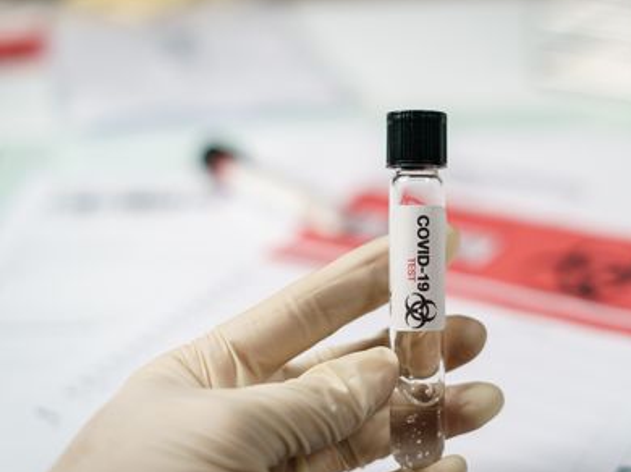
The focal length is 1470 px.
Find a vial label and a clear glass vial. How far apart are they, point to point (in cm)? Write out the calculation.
Vial label: at (418, 267), depth ≈ 42.2 cm
Clear glass vial: at (416, 285), depth ≈ 42.3 cm
Gap in the image plane ≈ 0.5 cm
Depth gap = 42.3 − 42.2 = 0.1 cm
Distance = √(gap in the image plane² + depth gap²) = √(0.5² + 0.1²) = 0.5 cm
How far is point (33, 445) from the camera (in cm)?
48.5
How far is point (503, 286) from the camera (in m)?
0.579
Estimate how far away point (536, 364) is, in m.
0.524
